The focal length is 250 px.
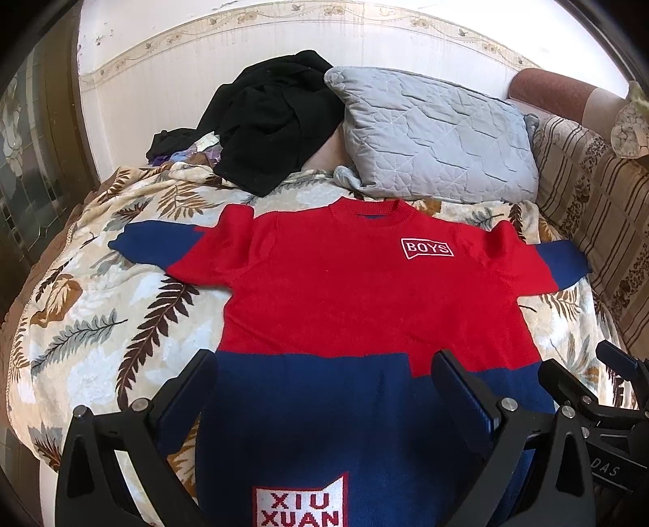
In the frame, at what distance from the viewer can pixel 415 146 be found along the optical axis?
43.5 cm

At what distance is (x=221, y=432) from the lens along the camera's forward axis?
0.581ft

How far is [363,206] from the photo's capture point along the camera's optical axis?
0.445 metres

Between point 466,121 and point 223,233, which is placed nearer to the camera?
point 223,233

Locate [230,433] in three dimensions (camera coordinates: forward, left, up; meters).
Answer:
(0.178, 0.082, -0.135)

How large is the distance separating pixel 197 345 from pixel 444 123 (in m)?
0.634

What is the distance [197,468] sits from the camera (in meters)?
0.149

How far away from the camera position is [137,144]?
739 mm

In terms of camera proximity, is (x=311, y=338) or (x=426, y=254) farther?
(x=426, y=254)

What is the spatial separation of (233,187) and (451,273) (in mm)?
474

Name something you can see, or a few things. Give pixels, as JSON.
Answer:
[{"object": "leaf-print blanket", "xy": [101, 316]}]

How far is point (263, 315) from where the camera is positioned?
10.55 inches

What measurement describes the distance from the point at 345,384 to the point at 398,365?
0.191 feet

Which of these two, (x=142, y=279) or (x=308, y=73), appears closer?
(x=142, y=279)

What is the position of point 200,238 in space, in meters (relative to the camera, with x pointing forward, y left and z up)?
(0.370, 0.201, 0.067)

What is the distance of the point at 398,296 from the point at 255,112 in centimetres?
54.0

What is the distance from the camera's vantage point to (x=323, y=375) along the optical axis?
224mm

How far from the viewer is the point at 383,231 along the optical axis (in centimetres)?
39.7
